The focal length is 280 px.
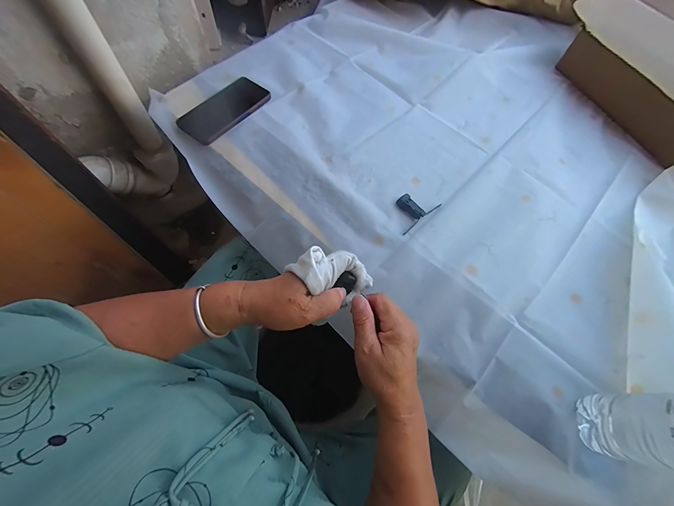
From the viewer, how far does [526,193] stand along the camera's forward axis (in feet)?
1.499

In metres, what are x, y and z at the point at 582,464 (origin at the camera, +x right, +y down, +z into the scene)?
(0.265, 0.228, 0.307)

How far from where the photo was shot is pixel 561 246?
42.5cm

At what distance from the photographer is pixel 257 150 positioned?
1.577ft

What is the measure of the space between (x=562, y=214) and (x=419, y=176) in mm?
229

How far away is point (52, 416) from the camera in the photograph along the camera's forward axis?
0.195 meters

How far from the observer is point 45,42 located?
45.1cm

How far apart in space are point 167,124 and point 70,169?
23.5 cm

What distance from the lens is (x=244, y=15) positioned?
0.651 meters

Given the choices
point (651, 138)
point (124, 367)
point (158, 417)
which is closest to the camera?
point (158, 417)

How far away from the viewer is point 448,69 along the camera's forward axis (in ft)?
1.891

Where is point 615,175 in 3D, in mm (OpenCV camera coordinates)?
(483, -134, 494)

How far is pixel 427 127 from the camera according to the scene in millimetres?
530

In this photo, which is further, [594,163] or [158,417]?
[594,163]

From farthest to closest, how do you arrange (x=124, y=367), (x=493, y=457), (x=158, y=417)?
1. (x=493, y=457)
2. (x=124, y=367)
3. (x=158, y=417)

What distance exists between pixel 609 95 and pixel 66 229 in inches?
43.57

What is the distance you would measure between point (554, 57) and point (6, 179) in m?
1.103

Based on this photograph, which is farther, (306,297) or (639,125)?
(639,125)

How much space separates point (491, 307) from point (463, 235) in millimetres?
110

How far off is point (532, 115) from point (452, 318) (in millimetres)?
455

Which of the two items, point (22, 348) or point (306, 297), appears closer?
point (22, 348)

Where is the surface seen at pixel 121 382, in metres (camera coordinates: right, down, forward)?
(-0.184, 0.111, 0.244)

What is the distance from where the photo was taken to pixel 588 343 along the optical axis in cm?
37.2
